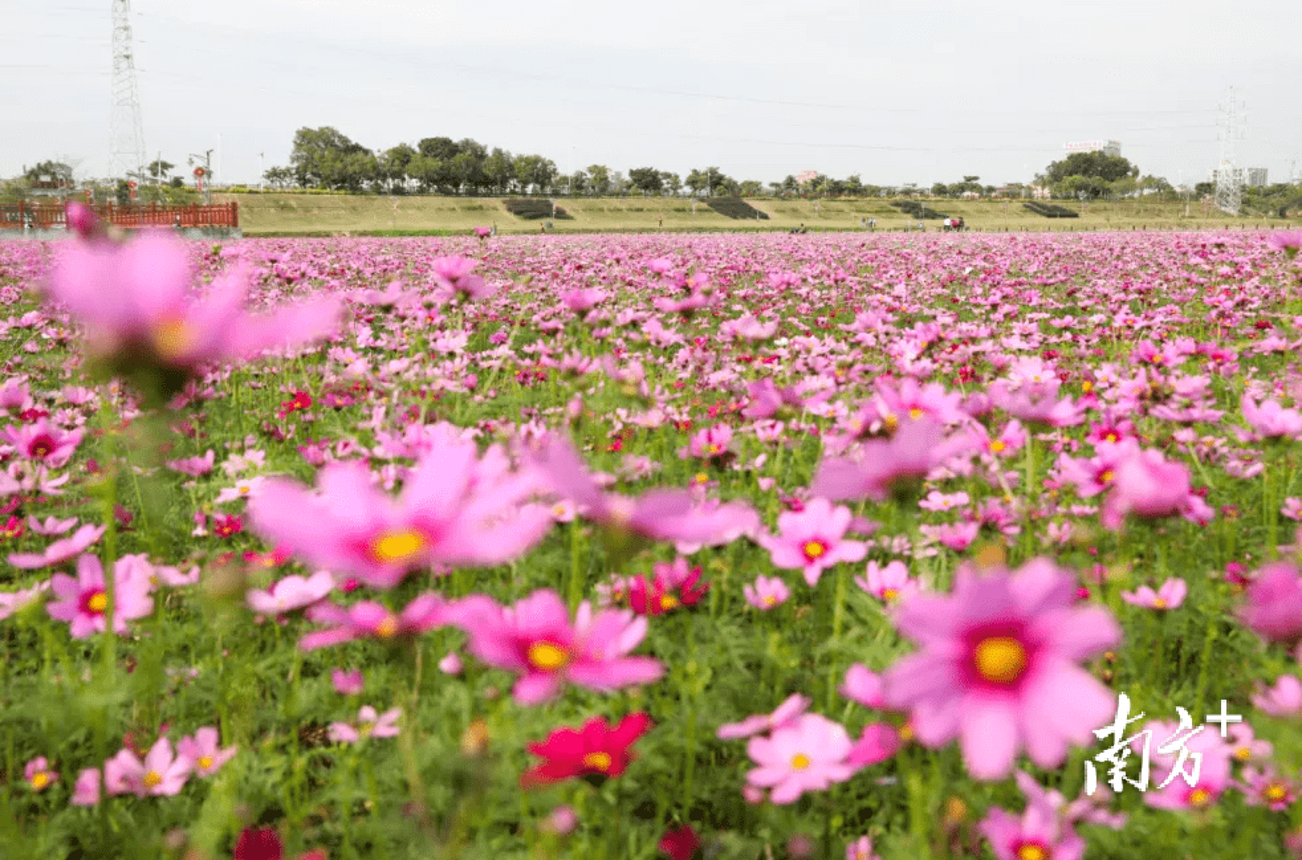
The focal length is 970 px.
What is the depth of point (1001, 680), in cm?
25.6
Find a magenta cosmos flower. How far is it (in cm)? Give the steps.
Pixel: (409, 522)
Edge pixels: (252, 525), (544, 509)
Apparent size = √((544 − 252)² + (525 − 509)²) = 292 px
True size ≈ 8.4 cm
Depth = focal length × true size / apparent size = 970 × 8.4 / 292 = 27.9 cm
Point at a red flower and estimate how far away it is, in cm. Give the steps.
Pixel: (586, 750)
Edge pixels: (520, 778), (650, 726)
Apparent size = √((650 − 520)² + (778 − 726)²) = 140 px
True size ≈ 5.3 cm
Depth = focal length × true size / apparent size = 970 × 5.3 / 140 = 36.7 cm
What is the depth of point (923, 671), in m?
0.25
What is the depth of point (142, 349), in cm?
30.8
